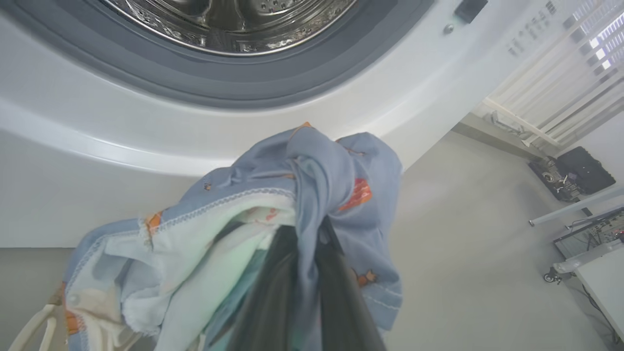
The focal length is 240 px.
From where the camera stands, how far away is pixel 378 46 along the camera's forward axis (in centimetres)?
20.6

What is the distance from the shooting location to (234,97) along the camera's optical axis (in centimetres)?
23.2

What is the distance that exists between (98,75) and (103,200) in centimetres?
14.3

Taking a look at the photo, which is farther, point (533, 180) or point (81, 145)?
point (533, 180)

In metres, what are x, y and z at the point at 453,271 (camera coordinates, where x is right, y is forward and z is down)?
(0.419, 0.694, 0.289)

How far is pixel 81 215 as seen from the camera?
262 mm

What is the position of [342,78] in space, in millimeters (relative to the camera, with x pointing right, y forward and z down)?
(31, 225, -88)

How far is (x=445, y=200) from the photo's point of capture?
0.922 metres

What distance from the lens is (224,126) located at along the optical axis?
239mm

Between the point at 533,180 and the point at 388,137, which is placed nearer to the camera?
the point at 388,137

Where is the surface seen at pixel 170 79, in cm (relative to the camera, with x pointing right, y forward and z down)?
(-12.2, 21.0, -8.2)

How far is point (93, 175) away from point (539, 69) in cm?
186.7

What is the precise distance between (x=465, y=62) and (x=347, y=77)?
11.8 cm

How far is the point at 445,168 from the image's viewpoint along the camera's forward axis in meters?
1.071

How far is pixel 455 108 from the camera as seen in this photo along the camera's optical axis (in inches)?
10.42

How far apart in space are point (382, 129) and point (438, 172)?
2.913ft

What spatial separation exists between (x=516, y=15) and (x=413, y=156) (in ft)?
0.608

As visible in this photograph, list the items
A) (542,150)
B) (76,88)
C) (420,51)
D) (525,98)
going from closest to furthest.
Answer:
(76,88) < (420,51) < (525,98) < (542,150)

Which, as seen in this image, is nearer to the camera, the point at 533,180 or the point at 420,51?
the point at 420,51

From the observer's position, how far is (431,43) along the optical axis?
0.212 metres

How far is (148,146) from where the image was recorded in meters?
0.232

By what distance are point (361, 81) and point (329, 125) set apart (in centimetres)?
5.8

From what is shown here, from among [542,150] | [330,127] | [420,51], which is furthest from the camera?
[542,150]
